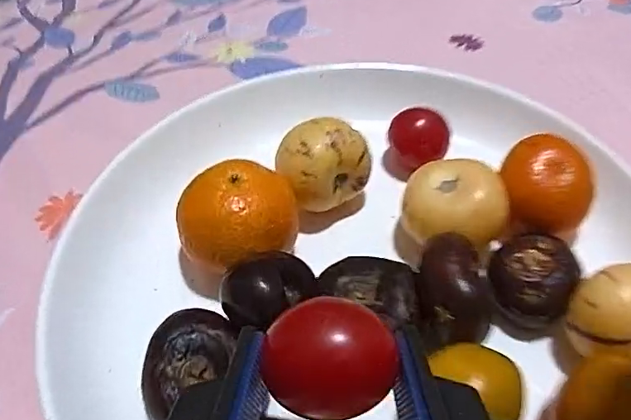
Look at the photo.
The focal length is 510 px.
Considering the location of the glossy white plate seen at (102, 253), what displacement along the camera's left/right, up/down and forward/back would the cherry tomato seen at (330, 357) need to reach it? -> 9 cm left, 1 cm up and 9 cm forward
Check this for me: is the cherry tomato seen at (330, 357) narrower than 1 cm? -> Nope
